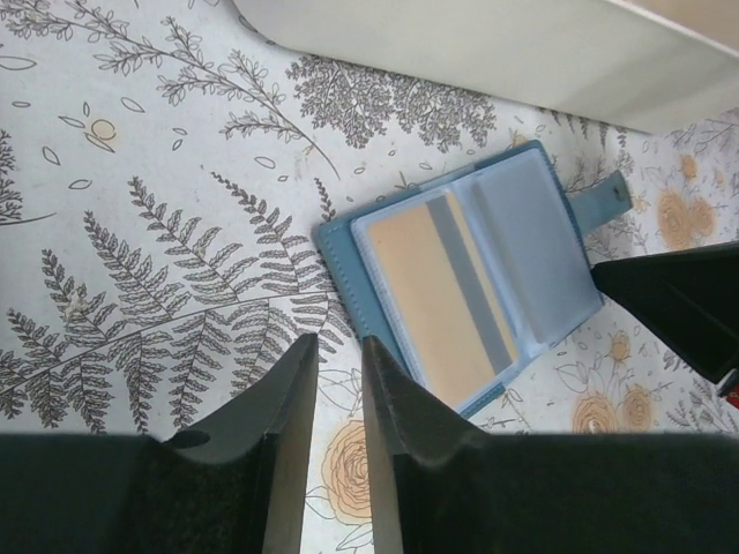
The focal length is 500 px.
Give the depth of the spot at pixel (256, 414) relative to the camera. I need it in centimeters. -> 8.5 cm
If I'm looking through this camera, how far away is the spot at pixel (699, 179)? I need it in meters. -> 0.385 m
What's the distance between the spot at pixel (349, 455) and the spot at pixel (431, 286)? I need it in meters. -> 0.078 m
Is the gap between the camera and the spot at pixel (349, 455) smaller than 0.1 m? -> no
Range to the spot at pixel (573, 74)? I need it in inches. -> 10.0 in
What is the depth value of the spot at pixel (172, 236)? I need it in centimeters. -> 17.3 cm
